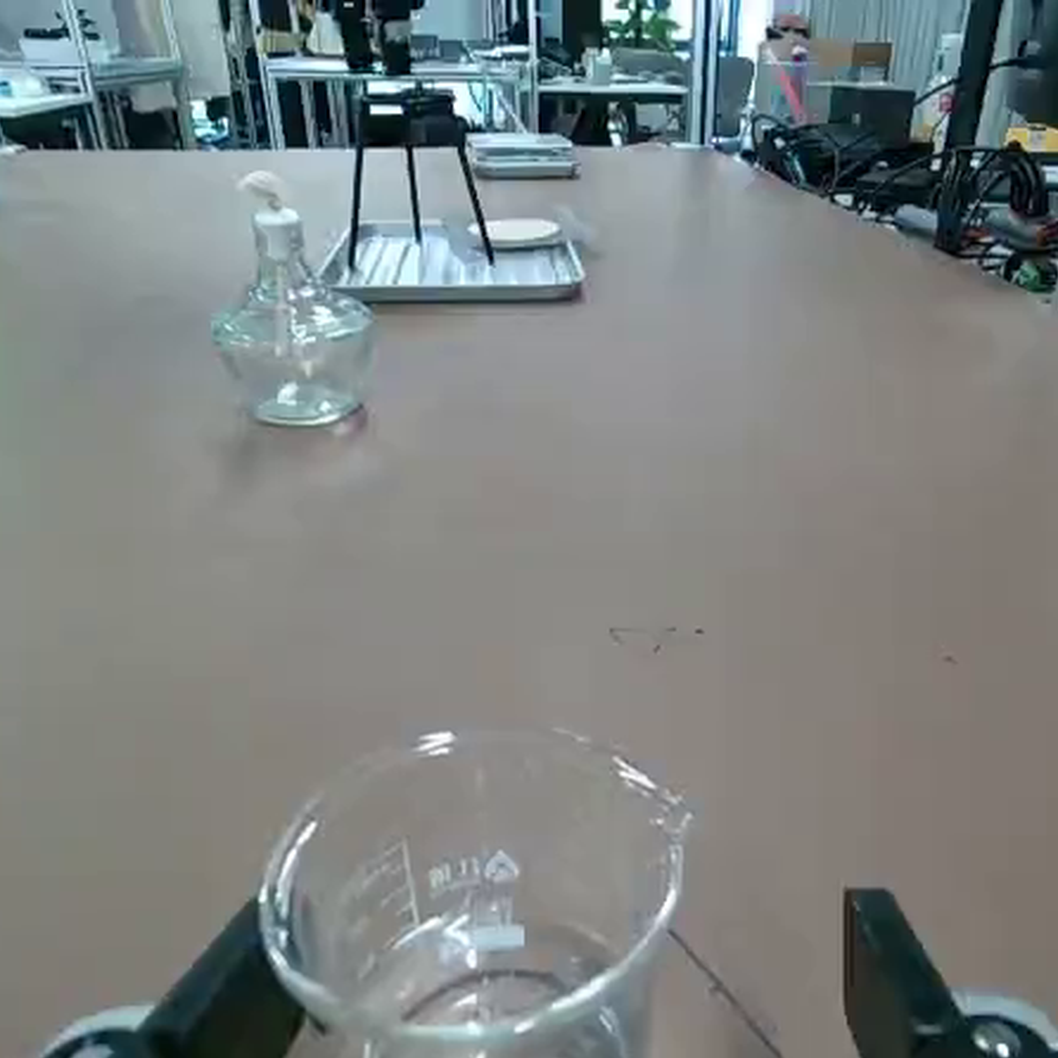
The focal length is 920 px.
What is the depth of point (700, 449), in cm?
44.6
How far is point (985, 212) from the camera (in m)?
0.943
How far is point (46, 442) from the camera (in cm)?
43.7
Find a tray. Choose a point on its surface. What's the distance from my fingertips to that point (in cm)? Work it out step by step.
Where the fingertips would meet: at (581, 895), depth ≈ 15.6 cm
Tray: at (442, 271), depth ≈ 72.8 cm
Forward = object depth − fingertip depth = 72.8 − 15.6 = 57.2 cm
Right of the fingertips ≈ -14.2 cm
Down from the fingertips ≈ -29.4 cm
Total distance = √(forward² + right² + down²) = √(57.2² + (-14.2)² + (-29.4)²) = 65.9 cm
